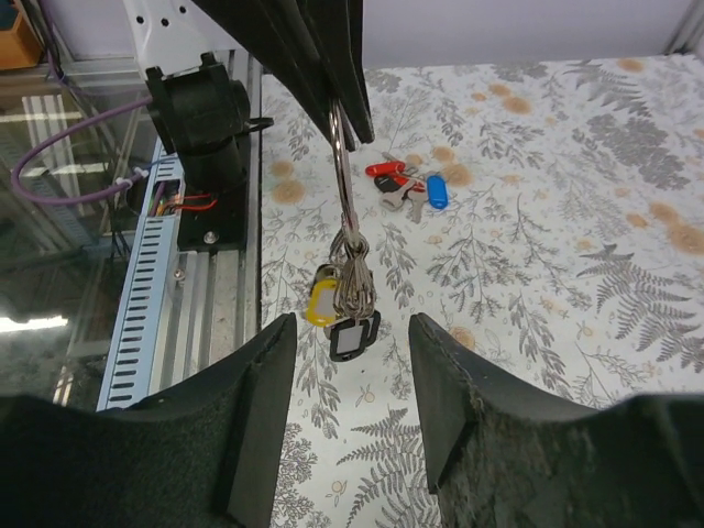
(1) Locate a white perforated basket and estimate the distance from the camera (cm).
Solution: I can't spot any white perforated basket.
(2) Does this frame include the black tag? Yes or no?
Solution: yes
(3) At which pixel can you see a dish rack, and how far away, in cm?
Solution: I can't see the dish rack here.
